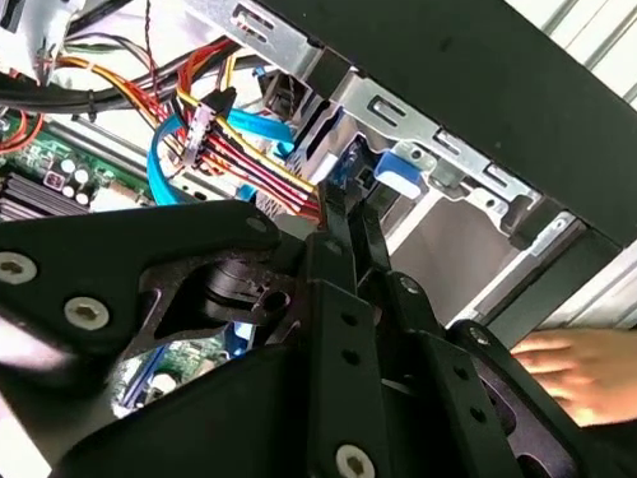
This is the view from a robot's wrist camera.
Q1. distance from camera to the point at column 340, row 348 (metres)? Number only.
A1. 0.084

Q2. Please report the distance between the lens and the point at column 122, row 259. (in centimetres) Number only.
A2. 8.2

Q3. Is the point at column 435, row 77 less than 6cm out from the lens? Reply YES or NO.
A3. NO

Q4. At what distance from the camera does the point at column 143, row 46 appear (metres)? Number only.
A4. 0.292

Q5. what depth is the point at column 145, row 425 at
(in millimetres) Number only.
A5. 64

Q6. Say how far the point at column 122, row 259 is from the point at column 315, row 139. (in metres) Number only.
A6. 0.152

